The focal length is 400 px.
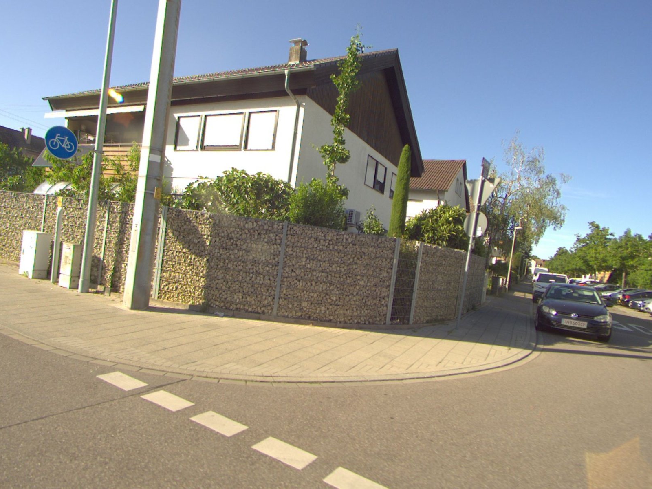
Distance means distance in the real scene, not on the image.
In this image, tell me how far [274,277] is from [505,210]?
30.9m

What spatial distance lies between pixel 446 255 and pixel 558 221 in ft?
95.2

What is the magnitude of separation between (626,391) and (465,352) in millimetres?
2386

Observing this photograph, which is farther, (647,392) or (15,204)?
(15,204)

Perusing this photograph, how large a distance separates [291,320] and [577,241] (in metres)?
78.3

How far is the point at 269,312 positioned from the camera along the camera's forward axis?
7755mm

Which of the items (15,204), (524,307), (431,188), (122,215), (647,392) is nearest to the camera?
(647,392)

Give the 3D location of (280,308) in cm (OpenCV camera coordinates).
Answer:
(-89, 120, 777)

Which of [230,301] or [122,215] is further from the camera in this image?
[122,215]

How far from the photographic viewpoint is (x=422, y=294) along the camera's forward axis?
9322mm

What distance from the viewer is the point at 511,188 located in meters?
33.4

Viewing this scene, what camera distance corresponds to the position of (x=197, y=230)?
788 cm

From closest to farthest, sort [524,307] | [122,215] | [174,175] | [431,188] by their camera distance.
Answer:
1. [122,215]
2. [174,175]
3. [524,307]
4. [431,188]

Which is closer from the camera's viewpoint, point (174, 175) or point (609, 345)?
point (609, 345)

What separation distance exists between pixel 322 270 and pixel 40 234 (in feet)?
21.6

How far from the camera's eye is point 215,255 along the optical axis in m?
7.77

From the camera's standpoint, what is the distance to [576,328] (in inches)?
444

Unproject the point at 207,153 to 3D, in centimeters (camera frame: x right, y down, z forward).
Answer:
(-418, -307, 1403)

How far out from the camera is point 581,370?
297 inches

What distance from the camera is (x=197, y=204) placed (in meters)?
9.37

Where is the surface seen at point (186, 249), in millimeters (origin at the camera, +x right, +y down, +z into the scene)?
(-2789, 100, 7910)

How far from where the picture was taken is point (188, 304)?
309 inches

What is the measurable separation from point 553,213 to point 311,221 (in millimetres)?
29236
